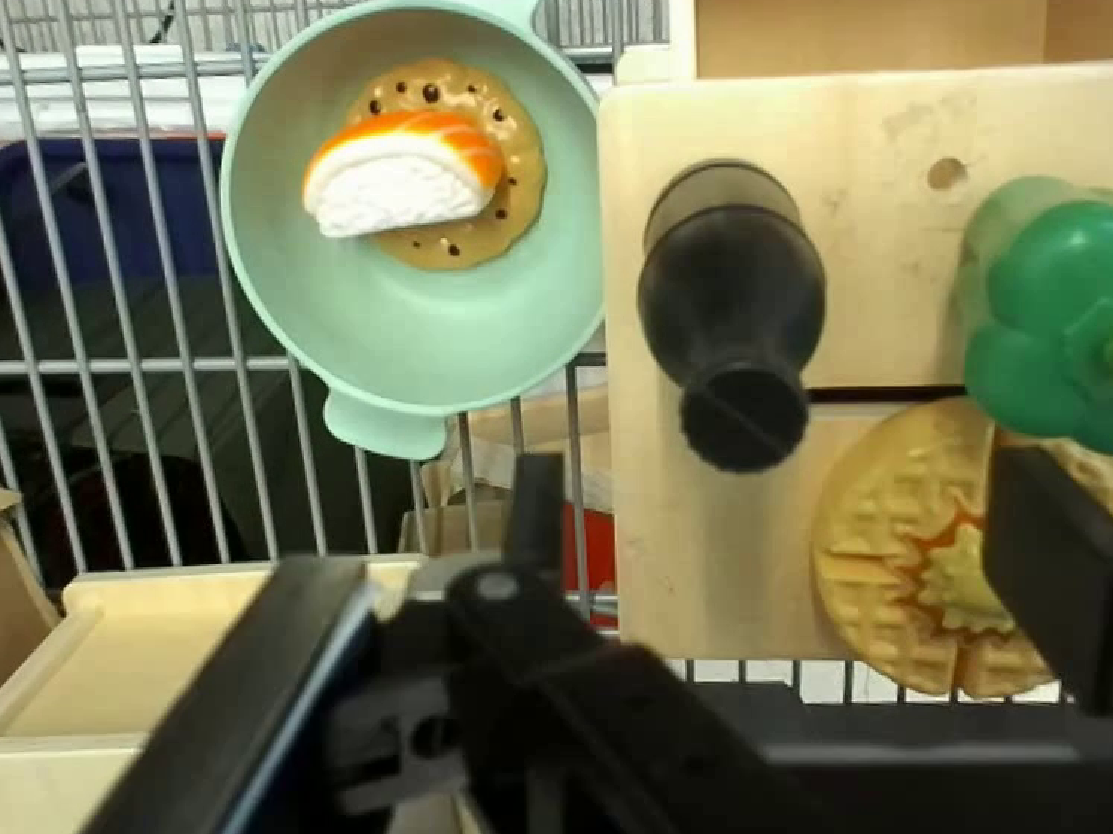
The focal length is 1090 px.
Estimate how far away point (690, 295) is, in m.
0.18
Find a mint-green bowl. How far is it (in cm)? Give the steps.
Pixel: (283, 145)
Edges: (320, 20), (549, 376)
Span in the image = sqrt((549 - 320)^2 + (376 - 20)^2) = 423 px
Real span: about 11.8 cm
Depth = focal length * real span / span in the image = 1090 * 11.8 / 423 = 30.4 cm
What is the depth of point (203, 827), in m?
0.08
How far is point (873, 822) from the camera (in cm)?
8.7
